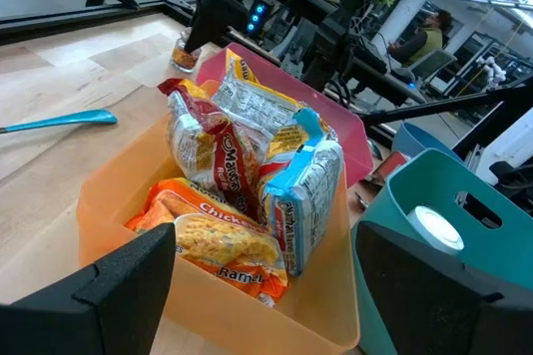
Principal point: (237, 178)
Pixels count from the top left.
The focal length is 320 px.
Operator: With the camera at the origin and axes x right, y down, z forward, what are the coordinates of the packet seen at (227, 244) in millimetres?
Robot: (-7, 45, 217)
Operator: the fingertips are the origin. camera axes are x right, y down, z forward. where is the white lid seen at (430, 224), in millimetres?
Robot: (143, 18, 144)
